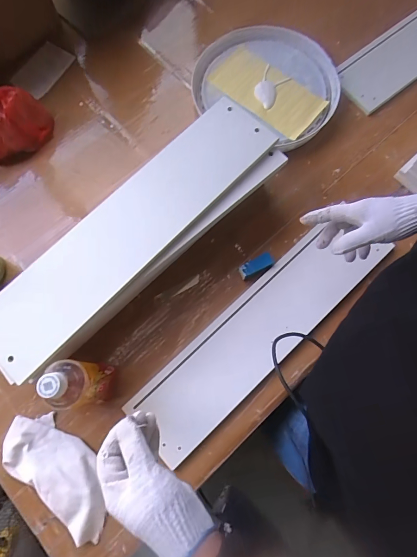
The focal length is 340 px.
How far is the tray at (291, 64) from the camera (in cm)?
73.5
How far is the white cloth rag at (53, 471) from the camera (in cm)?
54.5
